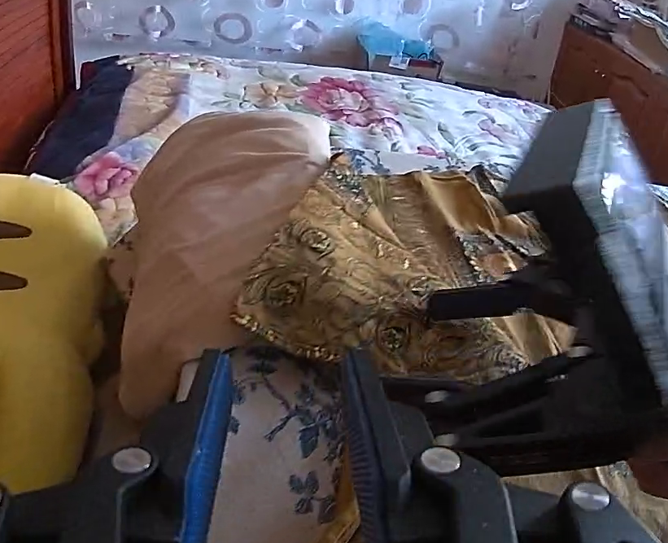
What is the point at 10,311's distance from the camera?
373 mm

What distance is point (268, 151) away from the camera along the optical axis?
14.62 inches

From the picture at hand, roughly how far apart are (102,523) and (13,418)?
33.0cm

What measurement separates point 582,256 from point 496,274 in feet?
0.764

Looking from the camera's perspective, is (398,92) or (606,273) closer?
(606,273)

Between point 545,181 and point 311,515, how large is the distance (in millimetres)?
172

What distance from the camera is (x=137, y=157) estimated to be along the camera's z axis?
2.521ft

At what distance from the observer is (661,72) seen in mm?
1513

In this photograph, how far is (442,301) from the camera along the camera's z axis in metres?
0.274

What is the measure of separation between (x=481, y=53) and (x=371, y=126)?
1281 millimetres

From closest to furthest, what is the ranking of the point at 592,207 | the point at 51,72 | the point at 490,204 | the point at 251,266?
the point at 592,207 < the point at 251,266 < the point at 490,204 < the point at 51,72

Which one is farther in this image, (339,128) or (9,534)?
(339,128)

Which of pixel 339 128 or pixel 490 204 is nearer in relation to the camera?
pixel 490 204

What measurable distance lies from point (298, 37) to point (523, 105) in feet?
3.339

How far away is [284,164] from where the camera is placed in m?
0.362

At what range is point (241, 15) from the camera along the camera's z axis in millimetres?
1877

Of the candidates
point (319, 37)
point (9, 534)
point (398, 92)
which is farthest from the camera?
point (319, 37)

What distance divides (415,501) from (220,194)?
30.0cm

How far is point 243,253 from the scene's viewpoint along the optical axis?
0.980 feet

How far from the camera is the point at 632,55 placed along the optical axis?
165.9 cm

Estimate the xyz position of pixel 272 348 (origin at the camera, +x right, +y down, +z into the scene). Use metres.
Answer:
(-0.035, 0.044, 0.283)

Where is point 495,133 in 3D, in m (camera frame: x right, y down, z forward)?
(0.454, -0.374, 1.297)

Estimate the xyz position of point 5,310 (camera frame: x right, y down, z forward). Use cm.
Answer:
(-28.6, 3.9, 36.9)
